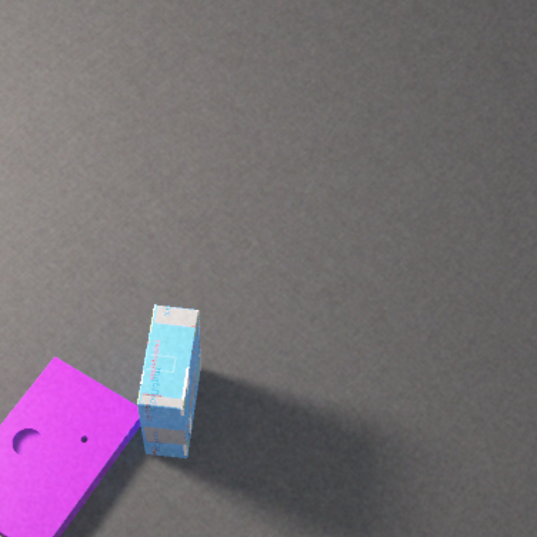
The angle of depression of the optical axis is 62 deg.
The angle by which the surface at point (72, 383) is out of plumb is 90 deg.
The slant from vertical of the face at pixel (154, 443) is 0 deg.
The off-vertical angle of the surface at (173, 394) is 90 deg.
